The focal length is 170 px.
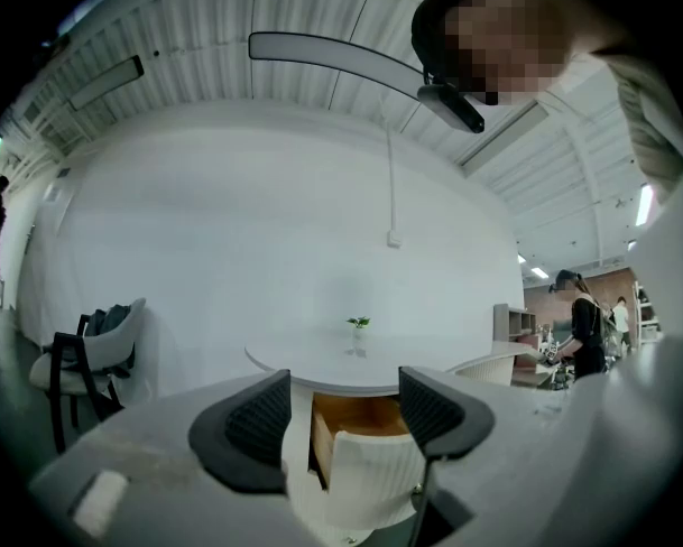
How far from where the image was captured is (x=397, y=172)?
1.162 m

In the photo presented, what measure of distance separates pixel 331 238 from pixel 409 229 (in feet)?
1.771

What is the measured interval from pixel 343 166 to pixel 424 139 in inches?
41.66

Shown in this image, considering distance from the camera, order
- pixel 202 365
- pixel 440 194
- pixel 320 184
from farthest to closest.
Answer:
pixel 440 194 → pixel 320 184 → pixel 202 365

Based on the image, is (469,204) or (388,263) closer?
(388,263)

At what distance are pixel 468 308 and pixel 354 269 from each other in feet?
3.068

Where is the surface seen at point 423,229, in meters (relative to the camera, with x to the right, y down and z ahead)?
(0.565, -0.311, 1.095)

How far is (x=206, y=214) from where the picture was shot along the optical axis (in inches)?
28.92

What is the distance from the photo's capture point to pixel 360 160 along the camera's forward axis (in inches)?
42.66

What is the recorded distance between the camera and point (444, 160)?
1439mm

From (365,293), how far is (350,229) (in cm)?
36.4

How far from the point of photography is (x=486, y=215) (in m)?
1.448

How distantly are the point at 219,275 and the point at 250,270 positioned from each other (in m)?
0.155

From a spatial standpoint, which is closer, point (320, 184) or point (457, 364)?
point (457, 364)

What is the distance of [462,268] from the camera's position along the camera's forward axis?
113.8 cm

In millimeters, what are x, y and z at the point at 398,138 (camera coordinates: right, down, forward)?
(522, -1253, 1298)

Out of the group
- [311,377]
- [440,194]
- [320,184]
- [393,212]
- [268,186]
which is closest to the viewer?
[311,377]

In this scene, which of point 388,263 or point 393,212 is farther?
point 393,212

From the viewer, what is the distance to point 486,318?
3.683 ft

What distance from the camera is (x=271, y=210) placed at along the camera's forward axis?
2.745 ft

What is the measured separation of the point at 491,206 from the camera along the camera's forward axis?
155.0 cm

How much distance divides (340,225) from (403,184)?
650 millimetres

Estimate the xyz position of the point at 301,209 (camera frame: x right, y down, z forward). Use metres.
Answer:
(-0.218, -0.352, 0.881)
